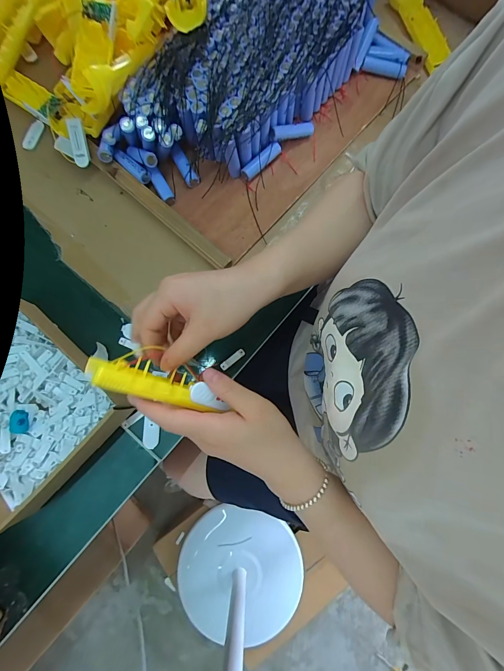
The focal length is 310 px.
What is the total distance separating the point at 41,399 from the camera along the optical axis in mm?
387

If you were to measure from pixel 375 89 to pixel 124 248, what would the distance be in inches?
18.13

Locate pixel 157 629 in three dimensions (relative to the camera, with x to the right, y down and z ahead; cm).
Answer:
(-29.1, 90.1, 95.9)

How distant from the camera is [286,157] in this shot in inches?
18.41

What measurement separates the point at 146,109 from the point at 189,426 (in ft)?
1.33

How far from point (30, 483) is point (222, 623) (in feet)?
2.73

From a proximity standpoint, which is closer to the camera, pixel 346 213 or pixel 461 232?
pixel 461 232

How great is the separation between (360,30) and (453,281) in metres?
0.46

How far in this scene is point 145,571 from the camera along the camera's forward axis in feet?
3.22

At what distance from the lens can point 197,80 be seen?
0.41m

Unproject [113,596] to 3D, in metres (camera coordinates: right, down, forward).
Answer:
(-0.444, 0.839, 1.005)

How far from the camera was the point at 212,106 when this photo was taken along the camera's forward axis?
1.309 ft

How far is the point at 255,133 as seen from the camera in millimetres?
401

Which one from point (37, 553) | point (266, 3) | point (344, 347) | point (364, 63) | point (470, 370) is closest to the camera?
point (470, 370)

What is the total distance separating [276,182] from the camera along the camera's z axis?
18.32 inches

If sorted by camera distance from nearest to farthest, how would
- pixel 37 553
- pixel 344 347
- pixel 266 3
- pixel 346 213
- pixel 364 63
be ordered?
pixel 344 347, pixel 346 213, pixel 37 553, pixel 266 3, pixel 364 63

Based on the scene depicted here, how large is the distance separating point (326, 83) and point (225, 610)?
3.987 feet

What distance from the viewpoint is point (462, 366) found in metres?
0.17

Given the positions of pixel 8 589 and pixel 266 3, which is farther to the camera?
pixel 266 3

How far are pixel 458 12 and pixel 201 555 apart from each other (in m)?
1.36

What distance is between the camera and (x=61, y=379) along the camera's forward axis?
38.1cm

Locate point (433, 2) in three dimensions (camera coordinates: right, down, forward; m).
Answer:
(0.316, -0.581, 0.546)

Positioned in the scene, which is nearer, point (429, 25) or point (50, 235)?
point (50, 235)
